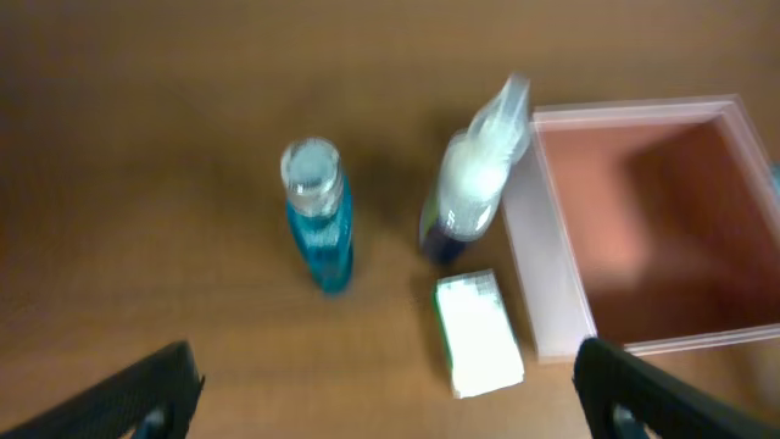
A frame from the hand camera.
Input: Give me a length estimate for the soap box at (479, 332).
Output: around 9.5cm
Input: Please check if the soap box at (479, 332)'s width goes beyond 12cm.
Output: no
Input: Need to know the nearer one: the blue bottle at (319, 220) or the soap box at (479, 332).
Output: the blue bottle
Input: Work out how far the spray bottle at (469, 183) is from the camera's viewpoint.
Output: around 25.9cm
